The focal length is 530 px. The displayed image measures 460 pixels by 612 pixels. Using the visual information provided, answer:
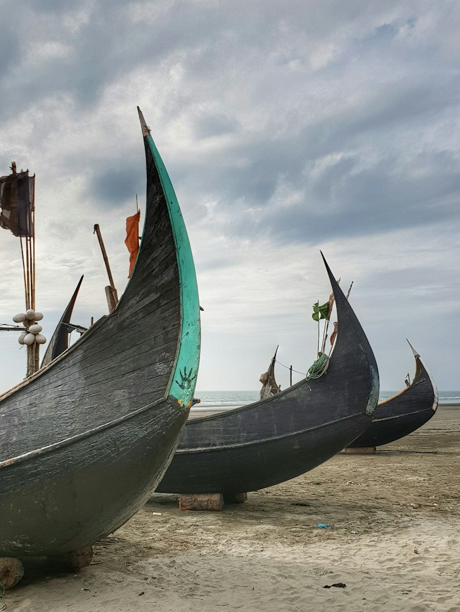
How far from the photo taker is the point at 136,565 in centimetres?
567

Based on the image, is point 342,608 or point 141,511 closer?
point 342,608

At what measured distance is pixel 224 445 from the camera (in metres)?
8.43

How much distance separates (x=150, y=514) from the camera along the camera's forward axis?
8.23 meters

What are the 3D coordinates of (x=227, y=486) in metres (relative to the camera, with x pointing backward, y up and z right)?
(-8.54, -2.91, -0.03)

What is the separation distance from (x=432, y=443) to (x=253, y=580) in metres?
15.7

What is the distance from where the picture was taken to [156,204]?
5.03 m

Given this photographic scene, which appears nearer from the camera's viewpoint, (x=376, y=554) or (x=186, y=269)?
(x=186, y=269)

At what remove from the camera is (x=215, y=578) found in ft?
17.3

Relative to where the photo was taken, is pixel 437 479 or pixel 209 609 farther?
pixel 437 479

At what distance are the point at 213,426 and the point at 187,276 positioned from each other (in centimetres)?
428

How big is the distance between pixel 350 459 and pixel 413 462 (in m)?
2.08

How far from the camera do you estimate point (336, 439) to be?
360 inches

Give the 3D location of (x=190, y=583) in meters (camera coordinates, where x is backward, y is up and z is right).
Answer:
(-5.14, -2.68, -0.38)

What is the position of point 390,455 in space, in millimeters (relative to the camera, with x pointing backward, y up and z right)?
(-15704, -4524, 4841)

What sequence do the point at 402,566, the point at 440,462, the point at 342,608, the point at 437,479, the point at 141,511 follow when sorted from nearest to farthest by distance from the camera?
1. the point at 342,608
2. the point at 402,566
3. the point at 141,511
4. the point at 437,479
5. the point at 440,462

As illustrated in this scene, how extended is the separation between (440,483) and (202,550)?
627 cm

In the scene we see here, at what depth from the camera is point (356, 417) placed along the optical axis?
9280 mm

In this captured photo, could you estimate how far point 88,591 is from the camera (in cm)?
496

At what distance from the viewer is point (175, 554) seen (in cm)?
607

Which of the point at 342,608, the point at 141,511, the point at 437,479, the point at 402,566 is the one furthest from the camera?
the point at 437,479

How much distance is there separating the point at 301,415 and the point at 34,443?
17.0 feet

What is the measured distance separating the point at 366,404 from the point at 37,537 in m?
6.15
